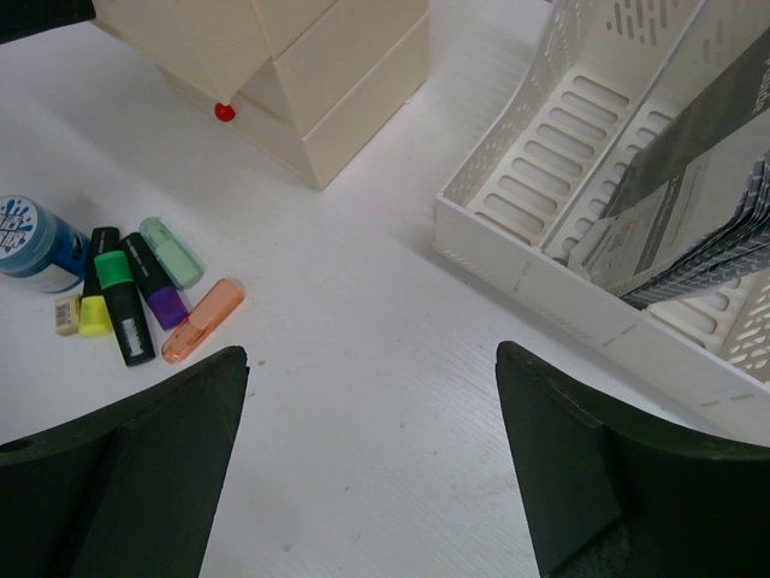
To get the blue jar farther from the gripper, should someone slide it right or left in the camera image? left
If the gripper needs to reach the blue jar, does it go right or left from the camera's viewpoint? left
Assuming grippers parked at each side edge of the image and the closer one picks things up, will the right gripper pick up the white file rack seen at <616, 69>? yes
